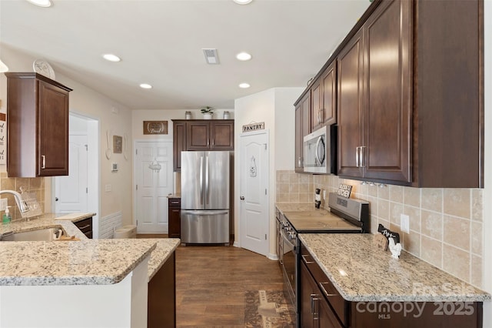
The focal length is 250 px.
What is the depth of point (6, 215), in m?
2.54
